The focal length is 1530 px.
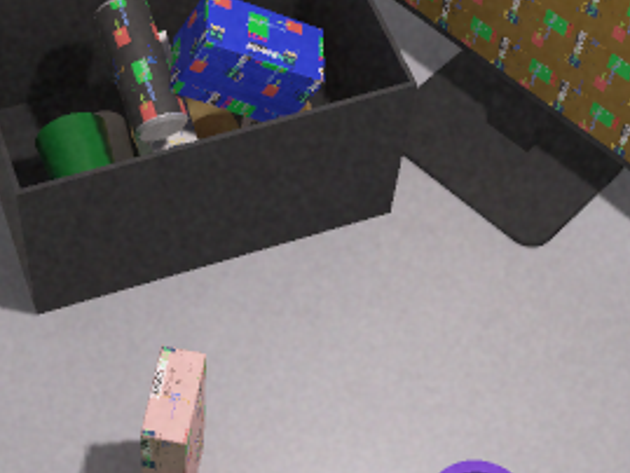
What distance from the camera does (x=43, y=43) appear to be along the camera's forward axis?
156.1 cm

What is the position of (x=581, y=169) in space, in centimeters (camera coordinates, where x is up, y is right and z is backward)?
(7.0, 27.7, -162.8)

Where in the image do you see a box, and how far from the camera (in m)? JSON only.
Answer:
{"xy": [247, 59], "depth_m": 1.368}

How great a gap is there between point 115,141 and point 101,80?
13.4 cm

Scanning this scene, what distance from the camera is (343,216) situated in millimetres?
1564

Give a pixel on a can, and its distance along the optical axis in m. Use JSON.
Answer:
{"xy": [139, 66], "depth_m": 1.404}

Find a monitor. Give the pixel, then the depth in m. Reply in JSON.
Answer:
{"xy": [570, 3], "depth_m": 1.419}

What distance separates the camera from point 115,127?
155.3 cm

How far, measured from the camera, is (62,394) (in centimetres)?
146.0

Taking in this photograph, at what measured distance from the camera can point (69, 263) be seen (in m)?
1.443

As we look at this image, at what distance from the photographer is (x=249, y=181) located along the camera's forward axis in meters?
1.440

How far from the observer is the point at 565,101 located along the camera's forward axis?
1.517 metres

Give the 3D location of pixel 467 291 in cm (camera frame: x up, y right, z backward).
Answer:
(-5.5, 15.1, -155.3)

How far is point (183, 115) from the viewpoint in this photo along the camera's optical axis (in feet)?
4.617
